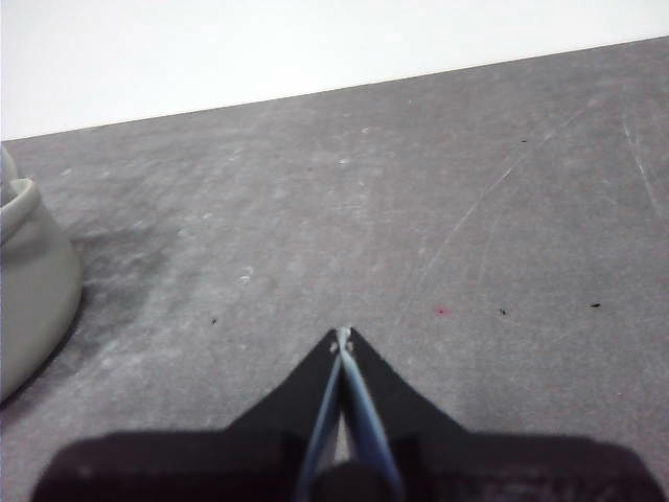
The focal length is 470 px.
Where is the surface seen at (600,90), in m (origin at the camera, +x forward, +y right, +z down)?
(0.537, 0.292, -0.180)

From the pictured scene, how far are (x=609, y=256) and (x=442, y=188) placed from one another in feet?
0.506

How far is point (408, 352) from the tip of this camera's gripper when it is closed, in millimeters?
152

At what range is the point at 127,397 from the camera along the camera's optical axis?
0.291m

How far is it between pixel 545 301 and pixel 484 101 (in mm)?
361

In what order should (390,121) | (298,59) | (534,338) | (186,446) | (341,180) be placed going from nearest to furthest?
(186,446) → (534,338) → (341,180) → (390,121) → (298,59)

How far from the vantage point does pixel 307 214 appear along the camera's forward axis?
0.433m

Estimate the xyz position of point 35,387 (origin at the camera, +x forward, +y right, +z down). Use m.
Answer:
(0.313, -0.204, 0.091)

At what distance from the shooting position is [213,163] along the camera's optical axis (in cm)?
58.0

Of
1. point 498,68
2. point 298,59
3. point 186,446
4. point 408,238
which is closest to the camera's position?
point 186,446

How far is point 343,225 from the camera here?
40.6cm

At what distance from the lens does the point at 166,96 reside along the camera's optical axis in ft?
2.589

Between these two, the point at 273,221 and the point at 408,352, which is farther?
the point at 273,221

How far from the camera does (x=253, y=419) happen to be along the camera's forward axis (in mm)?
82

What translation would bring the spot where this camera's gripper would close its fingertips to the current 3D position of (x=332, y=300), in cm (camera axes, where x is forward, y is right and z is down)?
(19.4, -0.7, 1.0)

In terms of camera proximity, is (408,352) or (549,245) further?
(549,245)

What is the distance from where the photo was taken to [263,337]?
0.311 metres

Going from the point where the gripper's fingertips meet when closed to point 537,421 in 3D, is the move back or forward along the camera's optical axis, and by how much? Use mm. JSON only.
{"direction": "forward", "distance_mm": 93}

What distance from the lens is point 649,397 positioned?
0.226 m

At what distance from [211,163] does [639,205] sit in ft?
1.482

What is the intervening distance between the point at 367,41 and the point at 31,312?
58.4cm

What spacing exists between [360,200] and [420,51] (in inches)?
14.86

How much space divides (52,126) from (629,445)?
0.955 m

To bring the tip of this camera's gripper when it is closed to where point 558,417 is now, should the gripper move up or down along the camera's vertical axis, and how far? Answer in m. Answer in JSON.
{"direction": "down", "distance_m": 0.055}

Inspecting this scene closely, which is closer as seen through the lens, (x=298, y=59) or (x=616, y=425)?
(x=616, y=425)

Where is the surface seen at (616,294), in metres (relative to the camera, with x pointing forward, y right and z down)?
(0.283, 0.163, 0.027)

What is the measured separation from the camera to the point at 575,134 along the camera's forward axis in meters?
0.460
